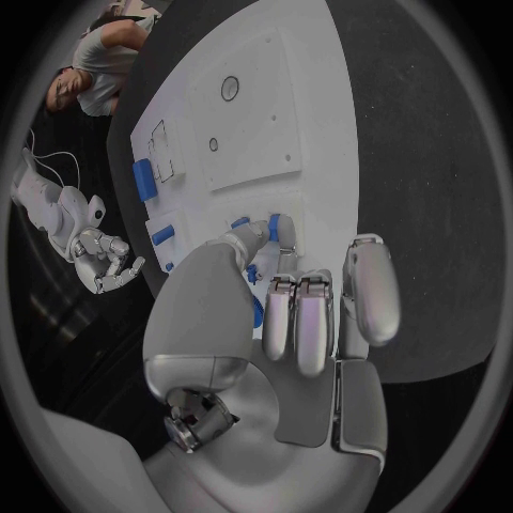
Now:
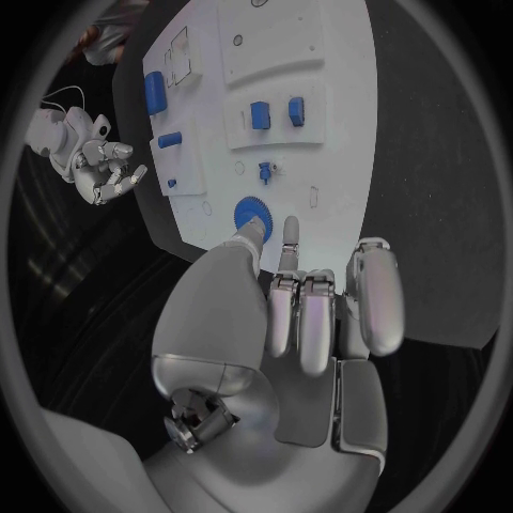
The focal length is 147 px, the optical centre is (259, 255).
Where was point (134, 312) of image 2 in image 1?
[139, 360]
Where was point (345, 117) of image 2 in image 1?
[324, 226]
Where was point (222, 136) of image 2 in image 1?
[211, 236]
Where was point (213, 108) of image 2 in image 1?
[199, 208]
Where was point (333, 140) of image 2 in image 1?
[313, 249]
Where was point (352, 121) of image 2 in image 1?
[331, 230]
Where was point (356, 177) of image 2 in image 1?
[336, 279]
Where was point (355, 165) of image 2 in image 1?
[335, 269]
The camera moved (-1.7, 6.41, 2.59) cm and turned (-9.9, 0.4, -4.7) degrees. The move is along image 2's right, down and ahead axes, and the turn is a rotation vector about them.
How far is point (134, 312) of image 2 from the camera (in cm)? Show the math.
Match in image 1: (139, 360)
Lens distortion: too large to triangulate
Depth by eye ≈ 71.0 cm
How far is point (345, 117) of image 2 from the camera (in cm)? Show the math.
Match in image 1: (324, 226)
Lens distortion: too large to triangulate
Depth by eye ≈ 9.8 cm
